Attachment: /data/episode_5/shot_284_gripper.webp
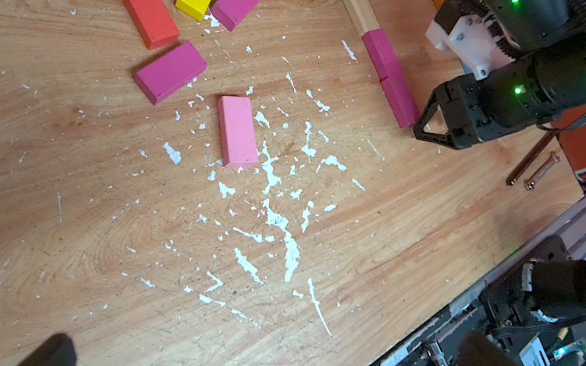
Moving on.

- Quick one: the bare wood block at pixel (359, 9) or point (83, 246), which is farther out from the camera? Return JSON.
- {"result": "bare wood block at pixel (359, 9)"}
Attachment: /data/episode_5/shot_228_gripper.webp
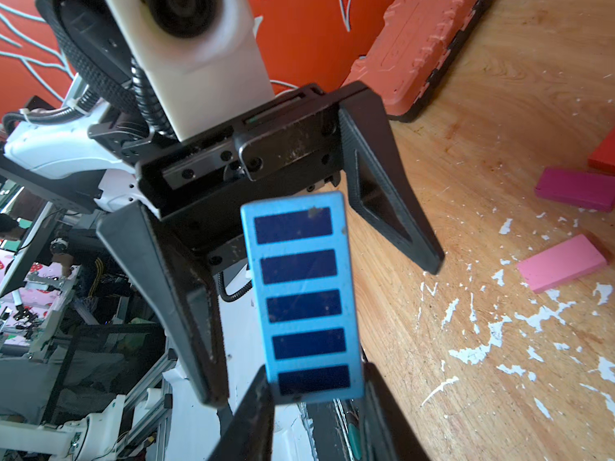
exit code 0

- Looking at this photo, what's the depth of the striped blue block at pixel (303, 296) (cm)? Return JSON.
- {"result_cm": 8.3}
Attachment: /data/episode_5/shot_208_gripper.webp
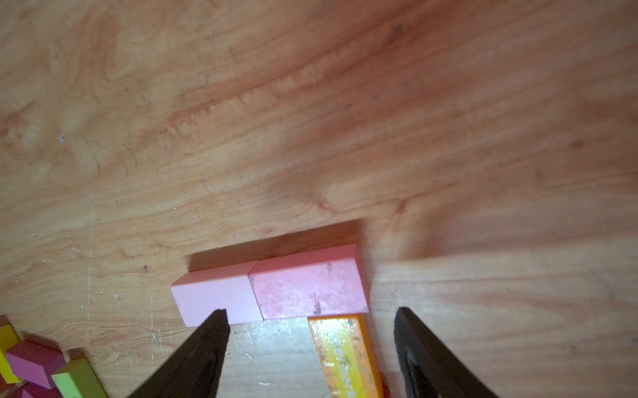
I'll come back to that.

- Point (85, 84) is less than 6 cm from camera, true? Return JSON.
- {"result": false}
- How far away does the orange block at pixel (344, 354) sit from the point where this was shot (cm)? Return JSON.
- {"result_cm": 12.0}
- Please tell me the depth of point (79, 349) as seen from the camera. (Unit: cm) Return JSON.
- {"result_cm": 22.2}
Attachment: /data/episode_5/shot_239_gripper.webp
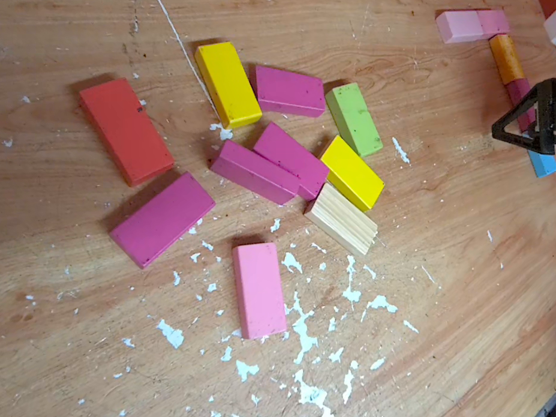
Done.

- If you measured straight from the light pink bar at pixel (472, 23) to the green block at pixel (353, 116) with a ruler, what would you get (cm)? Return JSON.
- {"result_cm": 23.0}
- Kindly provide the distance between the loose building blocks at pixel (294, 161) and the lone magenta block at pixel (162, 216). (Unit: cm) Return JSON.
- {"result_cm": 10.4}
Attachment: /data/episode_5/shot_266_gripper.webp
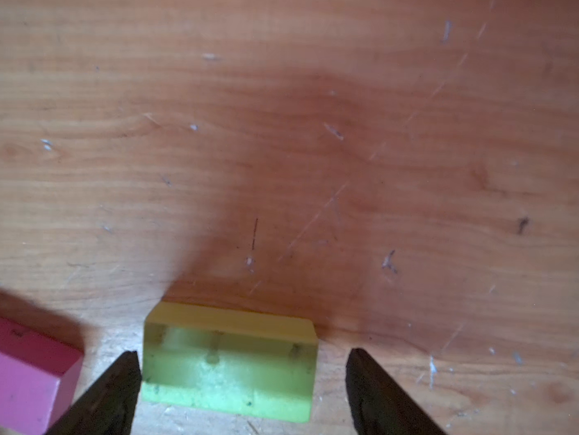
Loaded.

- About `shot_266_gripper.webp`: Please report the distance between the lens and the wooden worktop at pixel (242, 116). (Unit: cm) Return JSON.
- {"result_cm": 10.0}
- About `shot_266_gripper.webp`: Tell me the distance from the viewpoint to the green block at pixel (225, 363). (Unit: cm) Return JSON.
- {"result_cm": 8.9}
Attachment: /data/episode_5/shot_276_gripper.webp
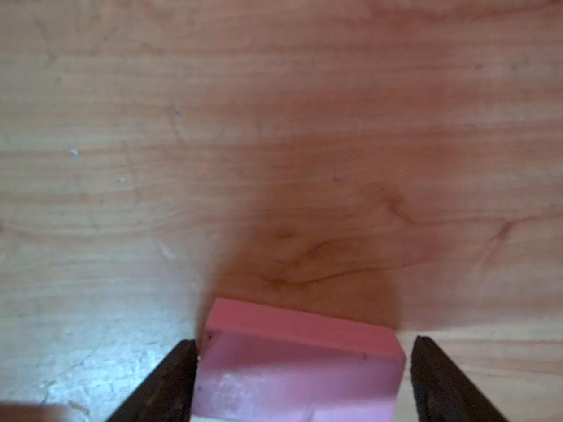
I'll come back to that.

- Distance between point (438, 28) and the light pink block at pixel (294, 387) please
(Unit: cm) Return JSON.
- {"result_cm": 10.9}
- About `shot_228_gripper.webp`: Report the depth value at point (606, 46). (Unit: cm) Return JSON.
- {"result_cm": 29.3}
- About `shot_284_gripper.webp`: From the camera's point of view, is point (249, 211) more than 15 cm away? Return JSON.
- {"result": true}
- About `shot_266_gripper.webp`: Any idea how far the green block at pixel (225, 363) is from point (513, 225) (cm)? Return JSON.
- {"result_cm": 11.1}
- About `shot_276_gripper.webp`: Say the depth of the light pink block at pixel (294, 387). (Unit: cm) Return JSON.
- {"result_cm": 9.1}
